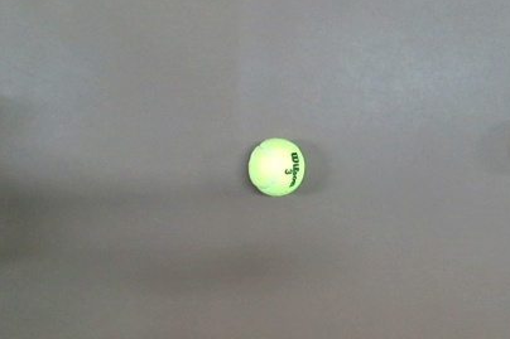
Query: What's the actual width across the tennis ball @ (275, 160)? [cm]
Result: 6.4
Query: What depth does the camera see the tennis ball @ (275, 160) at? [cm]
Result: 55.7
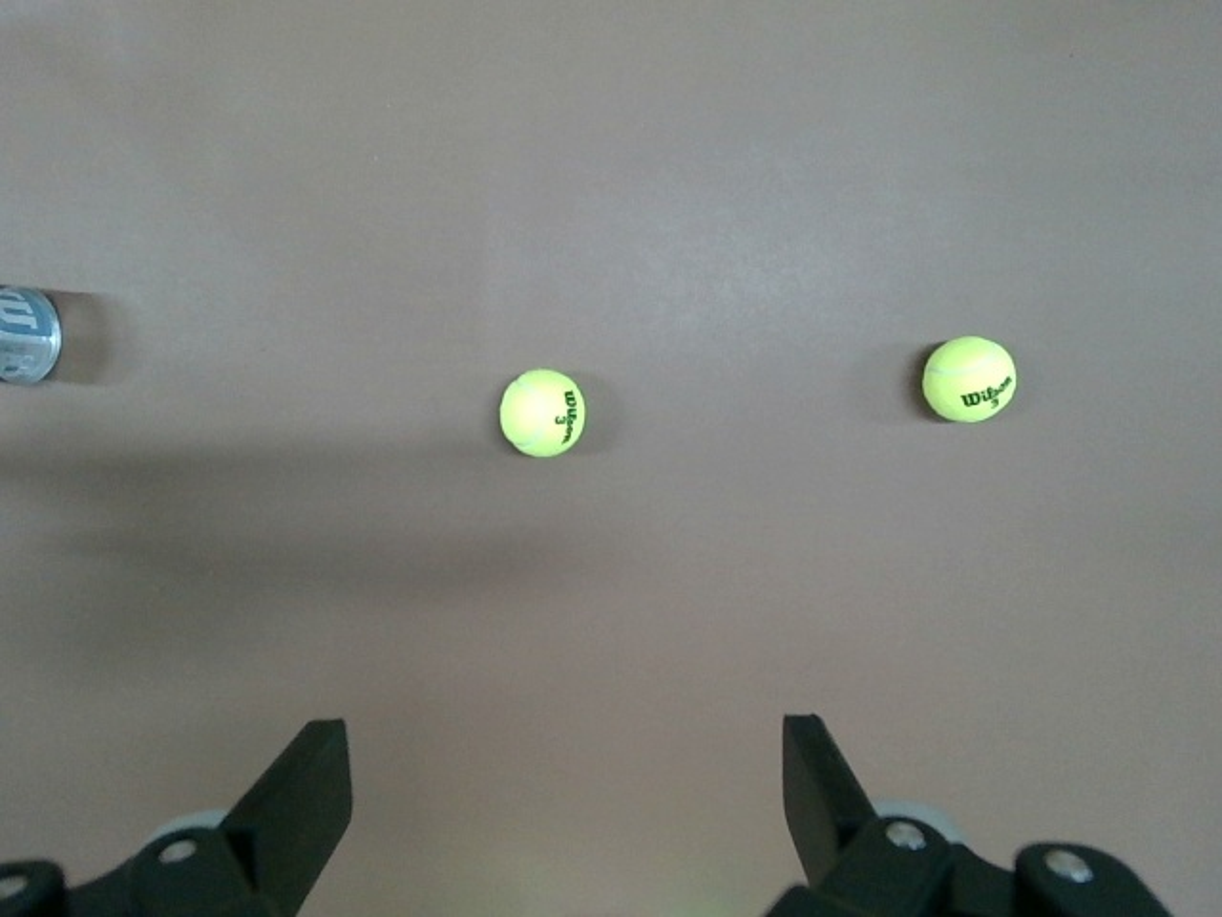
Query: What depth does the camera see the tennis ball @ (541, 405) at? [cm]
Result: 55.7
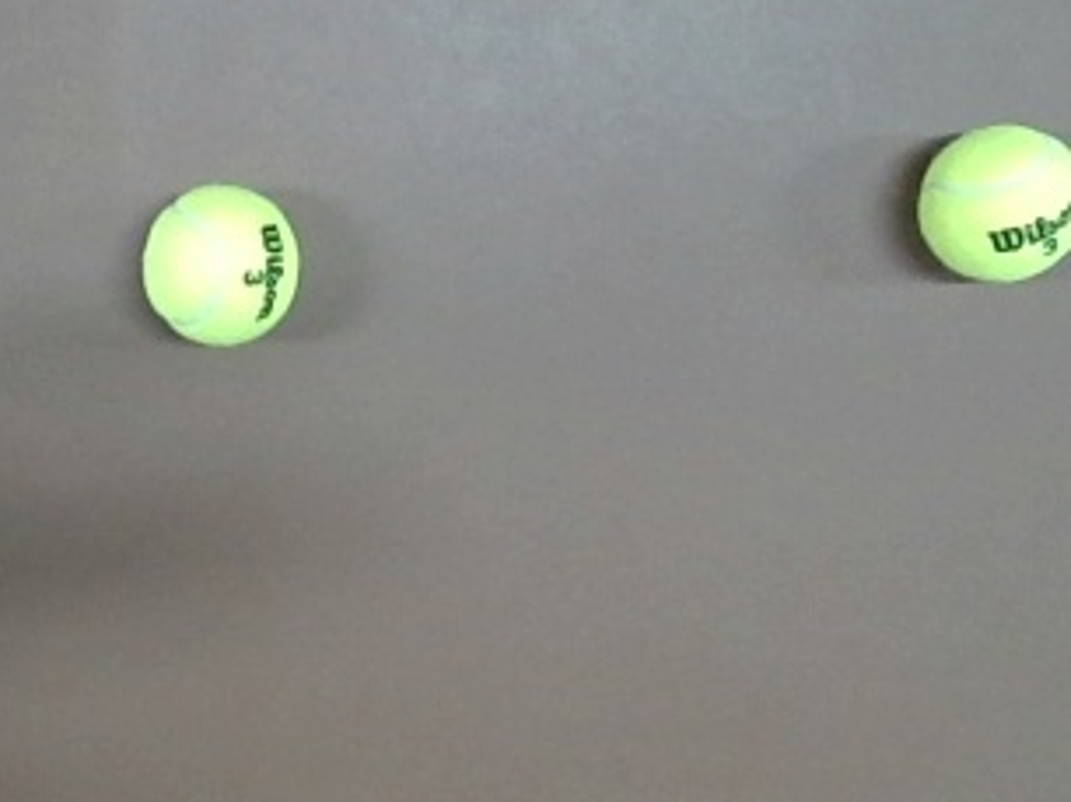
Query: What depth does the camera see the tennis ball @ (218, 246) at? [cm]
Result: 55.7
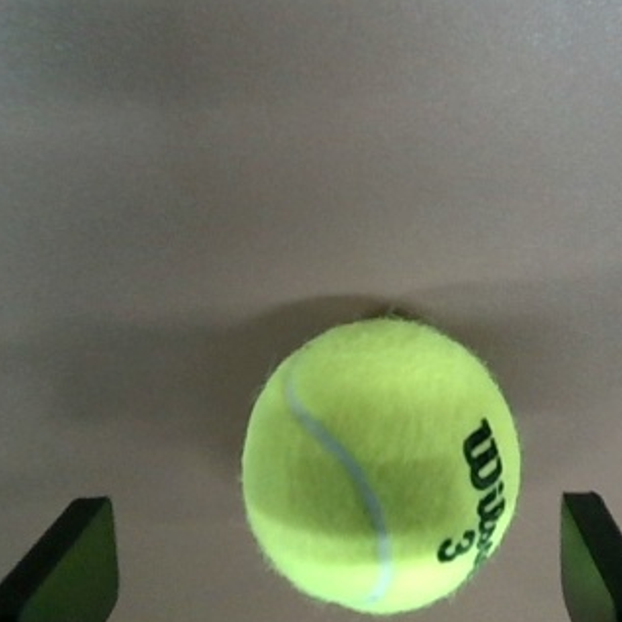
Query: What depth does the camera see the tennis ball @ (381, 446) at? [cm]
Result: 15.7
